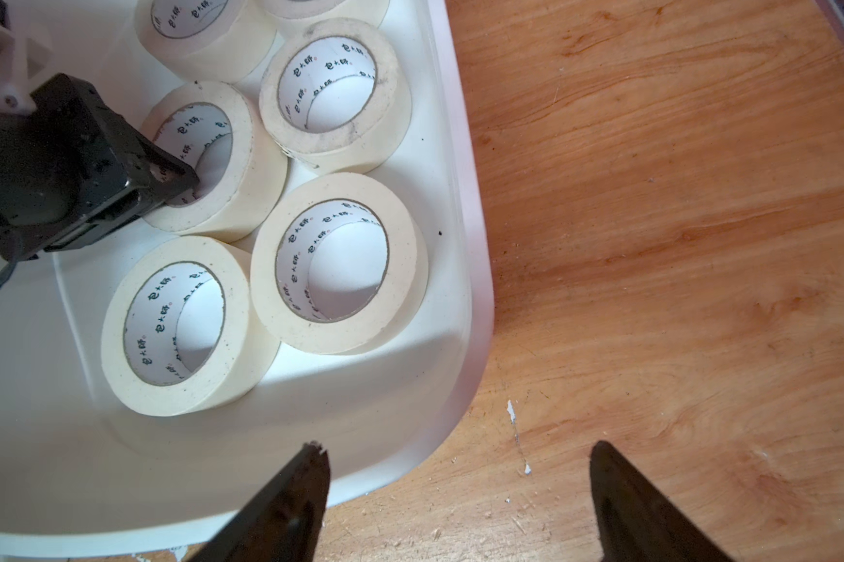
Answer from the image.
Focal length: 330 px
Prompt: Before grasping the cream masking-tape roll seen at (189, 348), should you move the gripper right?
A. No
B. Yes
Response: A

Prompt: What's the remaining forward stroke to the cream masking-tape roll seen at (189, 348)?
A. 4.1 inches
B. 6.3 inches
Response: A

